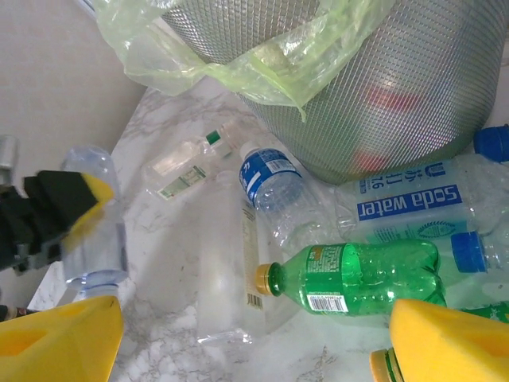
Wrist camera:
In pixel coordinates where y counts downward from the top row, which of the small green-capped bottle at (x=188, y=163) or the green bottle at (x=358, y=274) has the larger y value?
the green bottle
Measuring distance in pixels from the image's bottom edge, which of the green bottle at (x=358, y=274) or the small green-capped bottle at (x=188, y=163) is farther?
the small green-capped bottle
Would the centre of the photo get closer to the green bottle at (x=358, y=274) if the green bottle at (x=358, y=274) were nudged slightly rightward?
no
If a caption for this image read 'the small green-capped bottle at (x=188, y=163) is on the left, the blue-labelled bottle at (x=275, y=180) is on the right', would the caption contain an error?
no
Looking through the camera, which side of the small green-capped bottle at (x=188, y=163) does the green bottle at (x=358, y=274) sit on, right or left?
right
Advising a photographer using on-camera flash on two matching objects: which risks being underexposed, the small green-capped bottle at (x=188, y=163) or the green bottle at (x=358, y=274)?
the small green-capped bottle
